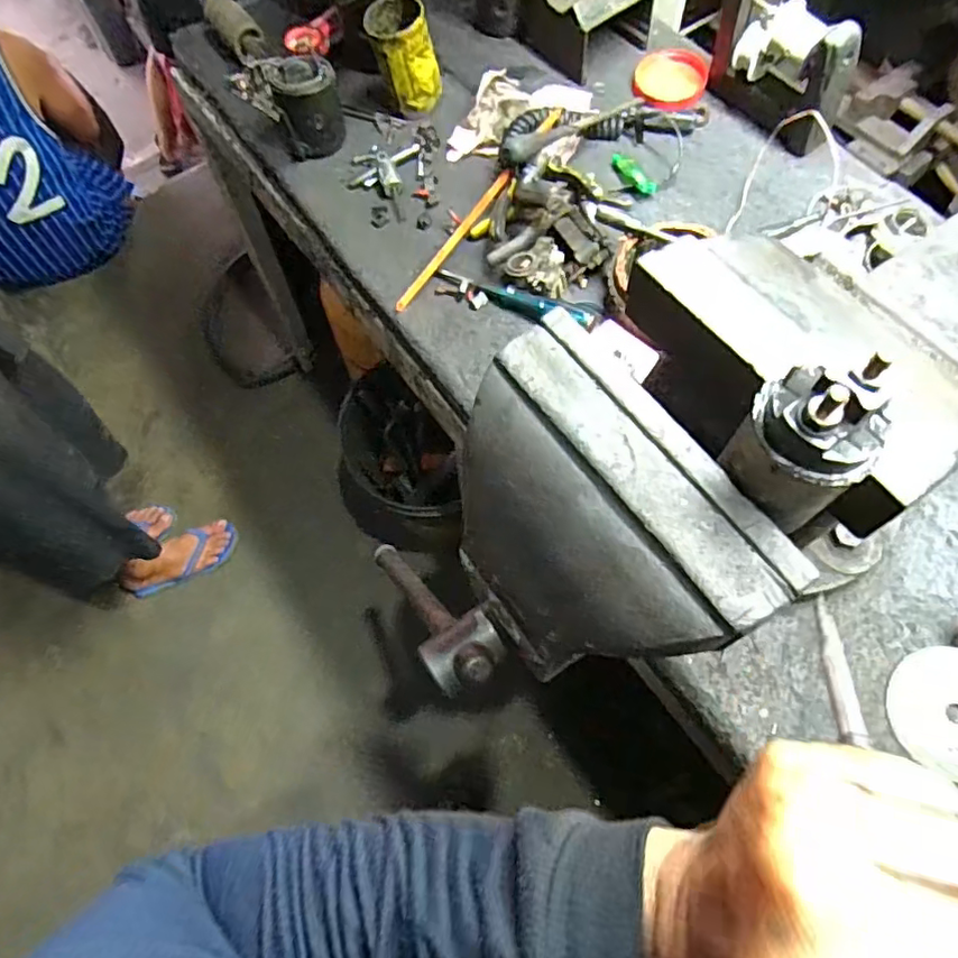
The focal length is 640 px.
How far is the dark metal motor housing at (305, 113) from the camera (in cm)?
78.9
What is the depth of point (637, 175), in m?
0.739
